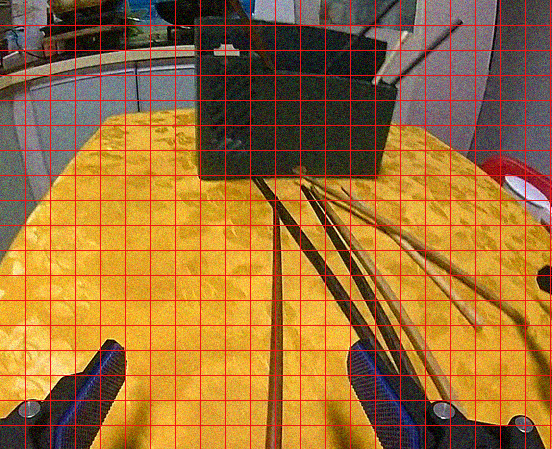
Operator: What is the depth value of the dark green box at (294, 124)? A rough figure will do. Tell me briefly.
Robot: Roughly 31 cm.
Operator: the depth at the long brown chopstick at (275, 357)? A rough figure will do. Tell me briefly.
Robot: Roughly 16 cm from the viewpoint.
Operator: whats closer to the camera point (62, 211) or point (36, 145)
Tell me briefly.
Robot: That would be point (62, 211).
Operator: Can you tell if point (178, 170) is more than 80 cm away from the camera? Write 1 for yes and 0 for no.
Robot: 0
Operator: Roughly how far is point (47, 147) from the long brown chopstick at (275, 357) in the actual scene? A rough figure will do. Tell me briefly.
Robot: I'd say 110 cm.
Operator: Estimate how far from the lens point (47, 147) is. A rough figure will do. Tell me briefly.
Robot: Around 86 cm.
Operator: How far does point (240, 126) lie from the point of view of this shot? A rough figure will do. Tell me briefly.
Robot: Estimated at 29 cm.
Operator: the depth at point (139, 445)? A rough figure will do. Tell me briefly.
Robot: I'd estimate 11 cm.
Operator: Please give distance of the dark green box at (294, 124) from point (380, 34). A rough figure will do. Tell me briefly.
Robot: It comes to 87 cm.
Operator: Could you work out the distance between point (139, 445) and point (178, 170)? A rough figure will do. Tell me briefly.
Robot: 28 cm or so.
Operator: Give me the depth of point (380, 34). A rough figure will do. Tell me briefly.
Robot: The depth is 90 cm.
